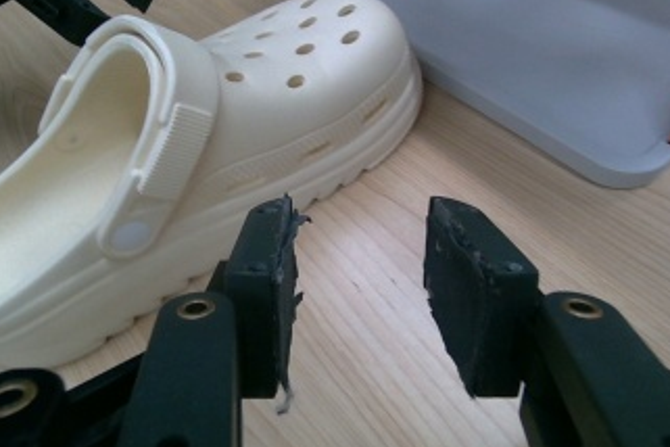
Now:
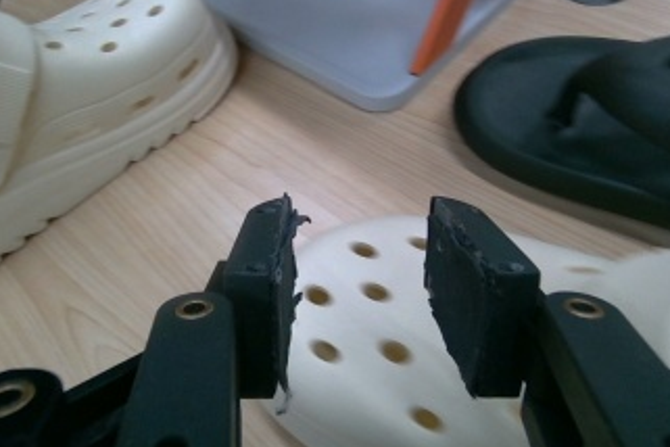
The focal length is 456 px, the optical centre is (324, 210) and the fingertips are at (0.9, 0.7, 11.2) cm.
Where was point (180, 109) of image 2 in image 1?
[355, 157]
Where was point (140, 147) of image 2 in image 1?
[303, 199]
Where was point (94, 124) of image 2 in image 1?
[262, 173]
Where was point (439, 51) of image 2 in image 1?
out of view
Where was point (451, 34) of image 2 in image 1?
out of view
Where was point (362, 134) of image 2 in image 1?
[594, 217]
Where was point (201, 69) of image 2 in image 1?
[387, 111]
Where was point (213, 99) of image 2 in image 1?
[392, 145]
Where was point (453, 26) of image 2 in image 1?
out of view
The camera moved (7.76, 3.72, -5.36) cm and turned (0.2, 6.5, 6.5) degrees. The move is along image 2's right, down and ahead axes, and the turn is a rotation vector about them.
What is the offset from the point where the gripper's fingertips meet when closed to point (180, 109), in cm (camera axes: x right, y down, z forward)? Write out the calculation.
In image 1: (355, 157)
Lens distortion: small
Without the rotation = (355, 157) rotated by (-0.2, -6.5, -6.5) degrees = (297, 158)
Parallax in x = 297 - 180 = 117 px
Pixels from centre = 297 - 324 = -27 px
Depth = (focal length * move right - pixels from centre * move ahead) / parallax = (456 * 7.76 - (-27) * (-5.36)) / 117 = (3538.56 - 144.72) / 117 = 3393.84 / 117 = 29.0 cm
Right of the camera = (x - centre x) * depth / focal length = (180 - 324) * 29.0 / 456 = -9.2 cm
Down from the camera = (y - centre y) * depth / focal length = (109 - 210) * 29.0 / 456 = -6.4 cm
Offset = (right, down, depth) - fingertips = (-9.2, -6.4, 29.0) - (0.9, 0.7, 11.2) = (-10.1, -7.1, 17.8) cm
Would the fingertips close on that exact spot? no
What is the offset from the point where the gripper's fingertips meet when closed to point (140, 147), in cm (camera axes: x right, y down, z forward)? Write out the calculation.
In image 1: (303, 199)
Lens distortion: small
Without the rotation = (303, 199) rotated by (-0.2, -6.5, -6.5) degrees = (250, 206)
Parallax in x = 250 - 140 = 110 px
Pixels from centre = 250 - 324 = -74 px
Depth = (focal length * move right - pixels from centre * move ahead) / parallax = (456 * 7.76 - (-74) * (-5.36)) / 110 = (3538.56 - 396.64) / 110 = 3141.92 / 110 = 28.6 cm
Right of the camera = (x - centre x) * depth / focal length = (140 - 324) * 28.6 / 456 = -11.5 cm
Down from the camera = (y - centre y) * depth / focal length = (147 - 210) * 28.6 / 456 = -4.0 cm
Offset = (right, down, depth) - fingertips = (-11.5, -4.0, 28.6) - (0.9, 0.7, 11.2) = (-12.4, -4.7, 17.4) cm
Would the fingertips close on that exact spot? no
